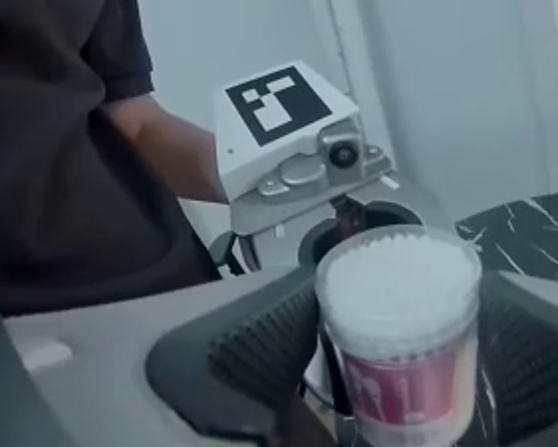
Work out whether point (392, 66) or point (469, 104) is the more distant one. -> point (392, 66)
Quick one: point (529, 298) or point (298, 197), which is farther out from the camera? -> point (298, 197)
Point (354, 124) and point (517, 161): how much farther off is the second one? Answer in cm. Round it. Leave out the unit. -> 47
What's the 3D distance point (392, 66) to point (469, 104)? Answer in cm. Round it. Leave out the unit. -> 41
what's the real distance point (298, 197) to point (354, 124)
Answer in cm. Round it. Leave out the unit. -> 6
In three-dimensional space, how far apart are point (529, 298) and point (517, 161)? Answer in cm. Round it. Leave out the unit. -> 84
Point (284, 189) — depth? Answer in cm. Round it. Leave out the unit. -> 18
